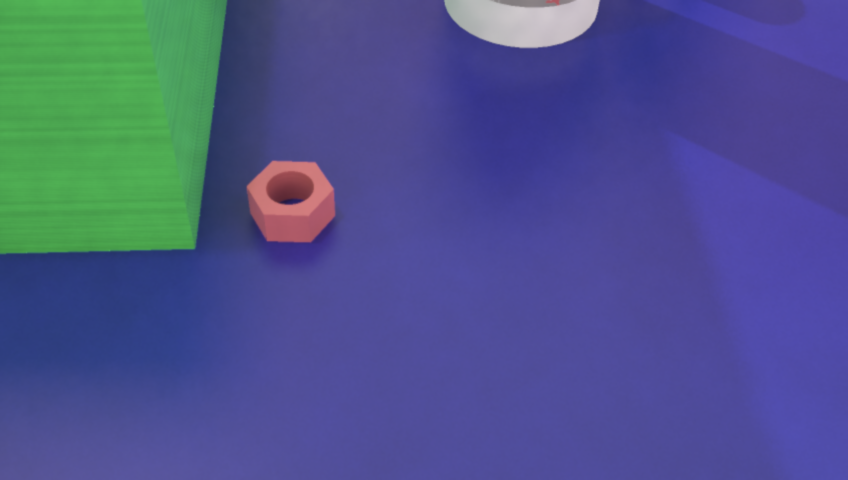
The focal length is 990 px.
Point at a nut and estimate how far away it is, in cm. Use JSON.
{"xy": [291, 187], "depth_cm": 26.2}
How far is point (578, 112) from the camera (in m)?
0.29
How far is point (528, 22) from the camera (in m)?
0.30
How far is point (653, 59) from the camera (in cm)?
31.0
